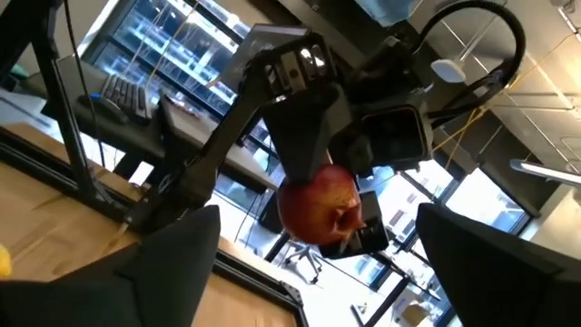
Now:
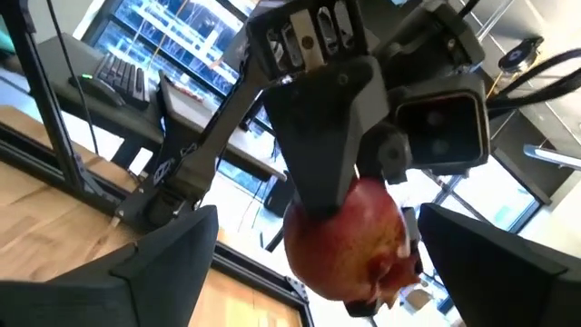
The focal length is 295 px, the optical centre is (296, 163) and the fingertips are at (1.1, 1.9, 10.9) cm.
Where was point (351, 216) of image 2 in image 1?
[319, 185]
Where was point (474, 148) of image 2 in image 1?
[419, 148]
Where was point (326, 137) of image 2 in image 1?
[305, 137]
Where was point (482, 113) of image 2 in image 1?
[420, 122]
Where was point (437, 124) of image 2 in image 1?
[390, 130]
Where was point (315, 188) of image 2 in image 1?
[295, 168]
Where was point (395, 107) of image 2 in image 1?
[360, 118]
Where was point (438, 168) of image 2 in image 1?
[396, 164]
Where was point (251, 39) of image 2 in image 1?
[252, 69]
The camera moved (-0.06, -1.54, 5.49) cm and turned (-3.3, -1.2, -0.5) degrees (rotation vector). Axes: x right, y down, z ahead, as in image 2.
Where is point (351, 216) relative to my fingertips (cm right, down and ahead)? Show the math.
In image 1: (319, 185)
Lens distortion: small
With the camera's turn undone = (319, 185) rotated by (3.3, 1.2, 0.5) degrees = (325, 168)
Parallax in y = 168 - 216 = -48 px
Pixels from centre = 168 - 163 = 5 px
Depth = (focal length * move down - pixels from centre * move ahead) / parallax = (295 * (-1.54) - 5 * 5.49) / (-48) = (-454.3 - 27.45) / (-48) = -481.75 / (-48) = 10.0 cm
Right of the camera = (x - centre x) * depth / focal length = (351 - 296) * 10.0 / 295 = 1.9 cm
Down from the camera = (y - centre y) * depth / focal length = (216 - 163) * 10.0 / 295 = 1.8 cm
Offset = (right, down, depth) - fingertips = (1.9, 1.8, 10.0) - (1.1, 1.9, 10.9) = (0.8, -0.1, -0.9) cm
Between the fingers? yes
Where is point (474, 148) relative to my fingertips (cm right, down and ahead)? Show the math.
In image 1: (419, 148)
Lens distortion: small
With the camera's turn undone = (419, 148) rotated by (3.3, 1.2, 0.5) degrees = (427, 132)
Parallax in x = 427 - 474 = -47 px
Pixels from centre = 427 - 296 = 131 px
Depth = (focal length * move right - pixels from centre * move ahead) / parallax = (295 * (-0.06) - 131 * 5.49) / (-47) = (-17.7 - 719.19) / (-47) = -736.89 / (-47) = 15.7 cm
Right of the camera = (x - centre x) * depth / focal length = (474 - 296) * 15.7 / 295 = 9.5 cm
Down from the camera = (y - centre y) * depth / focal length = (148 - 163) * 15.7 / 295 = -0.8 cm
Offset = (right, down, depth) - fingertips = (9.5, -0.8, 15.7) - (1.1, 1.9, 10.9) = (8.4, -2.7, 4.8) cm
Between the fingers? no
